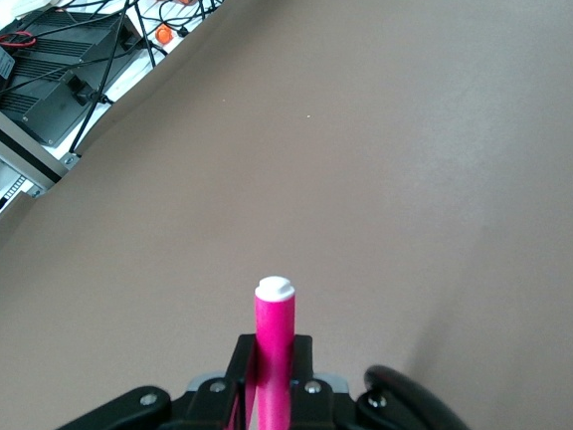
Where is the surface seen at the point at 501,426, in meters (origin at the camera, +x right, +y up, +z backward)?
(0.148, -0.145, -0.254)

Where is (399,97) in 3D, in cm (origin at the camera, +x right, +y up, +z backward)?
(13.0, 13.6, -43.8)

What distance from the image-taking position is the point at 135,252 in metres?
0.427

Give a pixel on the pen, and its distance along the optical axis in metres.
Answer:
[275, 357], 0.144 metres

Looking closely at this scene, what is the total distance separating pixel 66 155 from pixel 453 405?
55.8cm

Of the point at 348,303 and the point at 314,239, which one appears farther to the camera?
the point at 314,239

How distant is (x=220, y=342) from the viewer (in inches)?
13.57

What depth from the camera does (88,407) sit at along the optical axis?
1.142 feet

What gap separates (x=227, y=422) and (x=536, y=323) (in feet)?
0.896

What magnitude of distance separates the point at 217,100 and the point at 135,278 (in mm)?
261

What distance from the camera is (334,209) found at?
383mm

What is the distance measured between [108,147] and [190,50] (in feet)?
0.680

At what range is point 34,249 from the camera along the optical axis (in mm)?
473

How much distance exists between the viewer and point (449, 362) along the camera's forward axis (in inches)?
11.15

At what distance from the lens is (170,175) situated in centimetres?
47.6

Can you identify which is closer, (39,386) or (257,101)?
(39,386)

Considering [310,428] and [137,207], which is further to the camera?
[137,207]

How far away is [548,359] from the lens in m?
0.265
